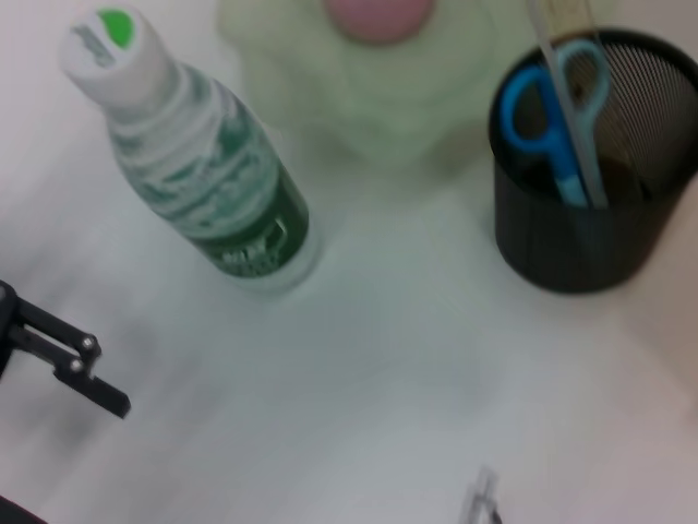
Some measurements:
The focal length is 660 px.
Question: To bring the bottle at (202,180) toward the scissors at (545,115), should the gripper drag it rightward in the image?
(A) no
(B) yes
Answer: B

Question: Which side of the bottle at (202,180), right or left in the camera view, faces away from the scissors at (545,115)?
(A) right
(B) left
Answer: B

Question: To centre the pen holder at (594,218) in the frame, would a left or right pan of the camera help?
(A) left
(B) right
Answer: B

